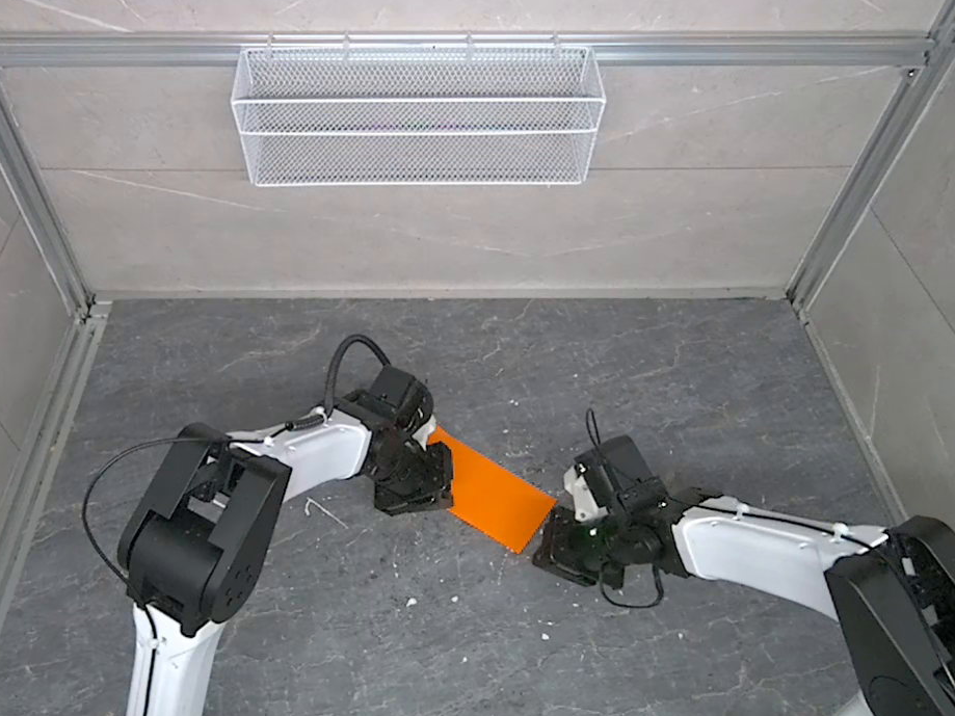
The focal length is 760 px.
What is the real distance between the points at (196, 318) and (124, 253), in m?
0.158
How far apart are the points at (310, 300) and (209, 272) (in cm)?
17.3
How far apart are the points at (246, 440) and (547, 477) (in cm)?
52.5
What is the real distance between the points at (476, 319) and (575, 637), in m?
0.516
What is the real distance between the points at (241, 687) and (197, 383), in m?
0.449
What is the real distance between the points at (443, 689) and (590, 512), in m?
0.257
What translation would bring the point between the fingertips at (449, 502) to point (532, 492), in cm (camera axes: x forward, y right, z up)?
2.0, 11.2, 1.0
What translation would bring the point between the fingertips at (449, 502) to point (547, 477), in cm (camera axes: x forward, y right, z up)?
2.7, 13.3, 2.8
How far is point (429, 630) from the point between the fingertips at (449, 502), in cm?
17.0
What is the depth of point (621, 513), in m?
0.743
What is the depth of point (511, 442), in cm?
105.6
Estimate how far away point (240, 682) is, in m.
0.847
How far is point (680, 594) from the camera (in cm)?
92.0
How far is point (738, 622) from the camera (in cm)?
89.6
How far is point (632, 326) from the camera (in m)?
1.198
